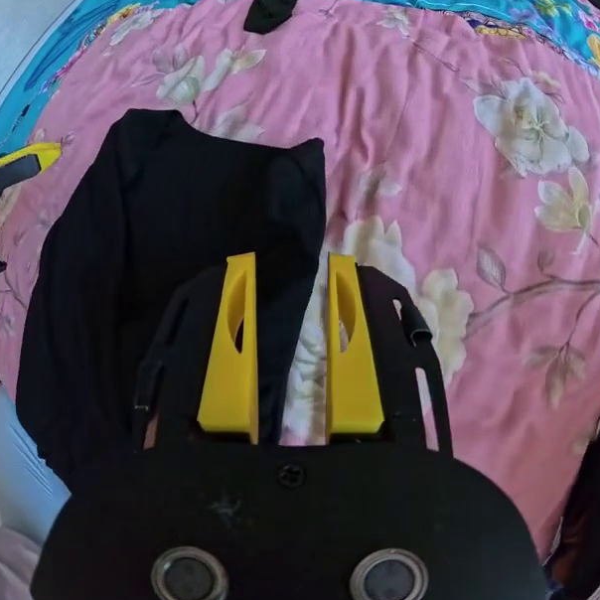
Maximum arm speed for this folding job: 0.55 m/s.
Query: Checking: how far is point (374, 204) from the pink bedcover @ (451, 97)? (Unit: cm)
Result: ~15.2 centimeters
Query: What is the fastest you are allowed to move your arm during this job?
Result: My arm may move at up to 0.55 m/s.
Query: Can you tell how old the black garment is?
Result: No, I can't tell the garment's age from this picture.
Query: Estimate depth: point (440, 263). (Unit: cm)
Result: ~22.5 centimeters
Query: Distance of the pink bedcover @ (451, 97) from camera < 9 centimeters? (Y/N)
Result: N
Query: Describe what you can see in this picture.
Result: A gripper with yellow fingers is held over a black garment lying on a pink fabric with pale flowers, with some blue patterned fabric at the top edge.
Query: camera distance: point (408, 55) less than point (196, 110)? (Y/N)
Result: Y
